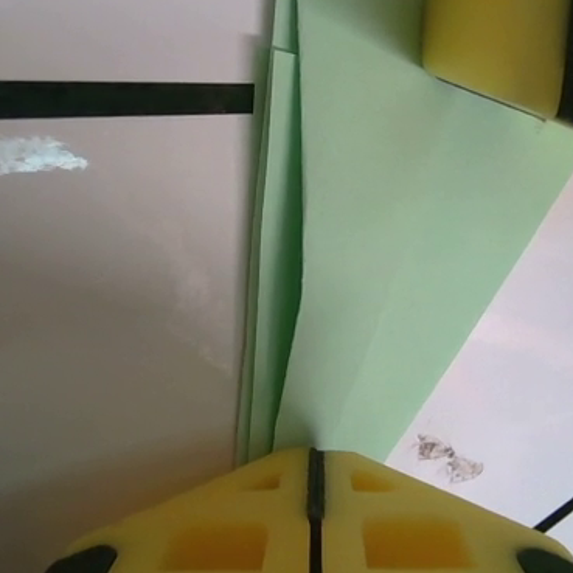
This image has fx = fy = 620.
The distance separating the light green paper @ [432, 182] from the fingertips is 5 cm.
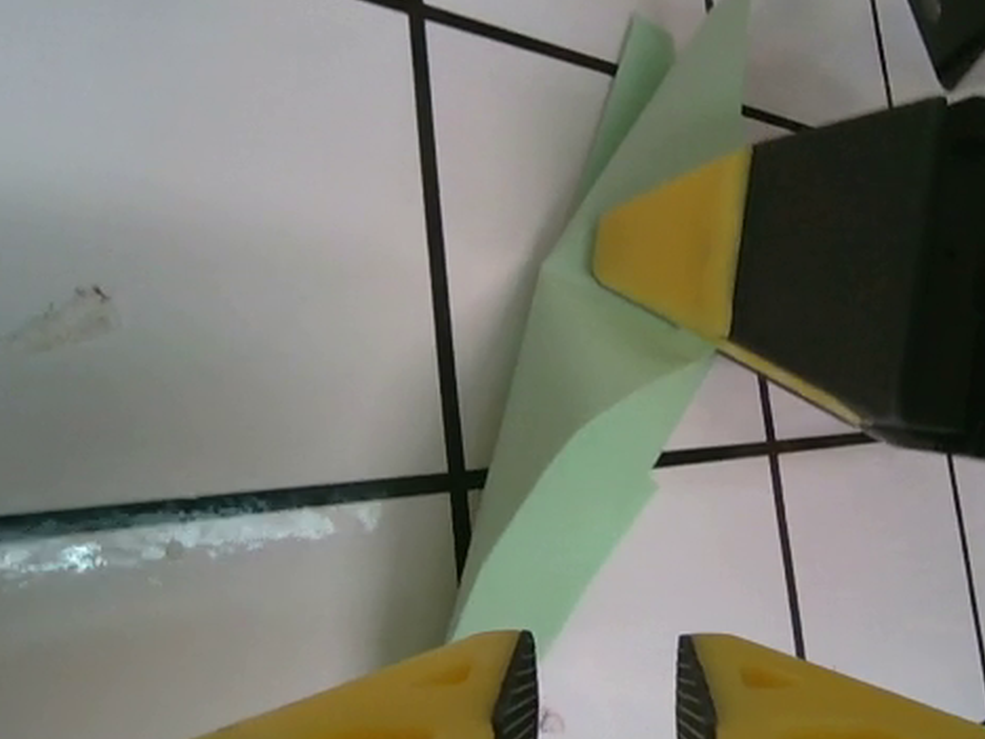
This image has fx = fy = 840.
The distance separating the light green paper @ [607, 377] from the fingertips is 10 cm.
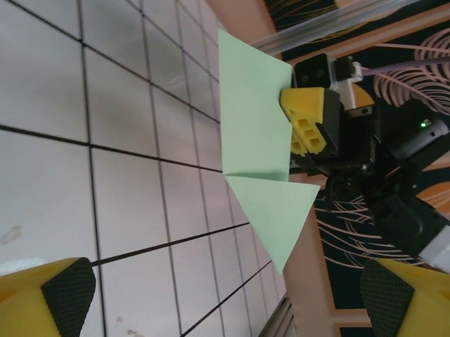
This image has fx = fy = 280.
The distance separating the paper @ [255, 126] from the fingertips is 13 cm.
